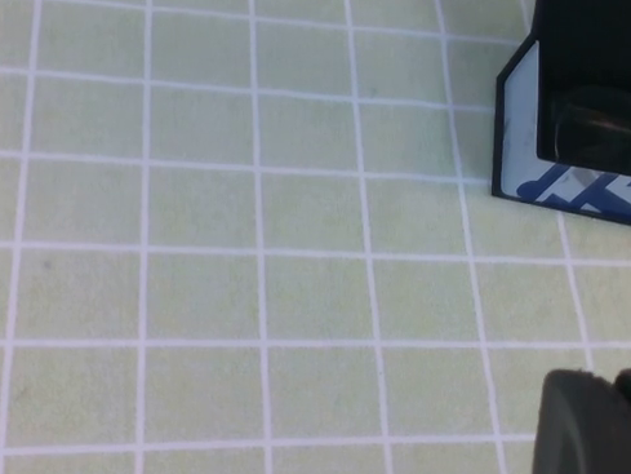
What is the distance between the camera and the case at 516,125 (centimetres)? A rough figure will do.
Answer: 37 centimetres.
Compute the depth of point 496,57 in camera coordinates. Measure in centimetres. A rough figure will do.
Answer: 40 centimetres.
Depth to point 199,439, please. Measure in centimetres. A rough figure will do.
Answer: 29 centimetres.
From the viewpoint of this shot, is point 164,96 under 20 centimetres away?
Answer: No.
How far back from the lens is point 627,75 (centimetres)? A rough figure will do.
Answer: 35 centimetres.
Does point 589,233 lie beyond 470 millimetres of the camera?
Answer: No.
